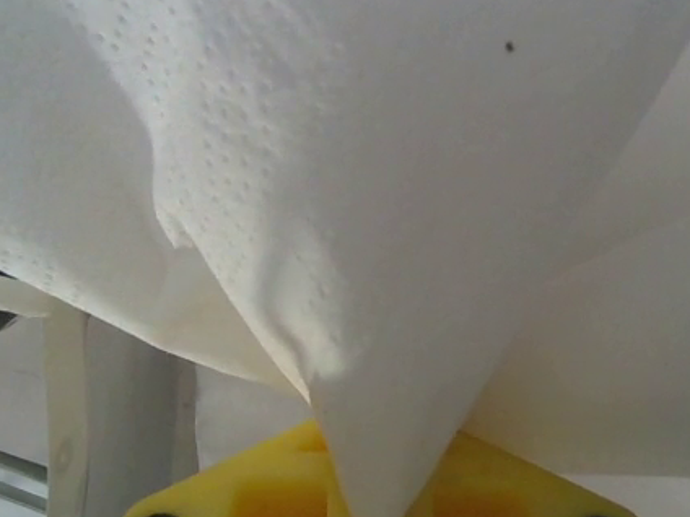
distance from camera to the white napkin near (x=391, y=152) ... 0.065 m
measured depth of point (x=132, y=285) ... 0.090 m
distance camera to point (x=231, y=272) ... 0.075 m
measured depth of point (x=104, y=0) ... 0.072 m
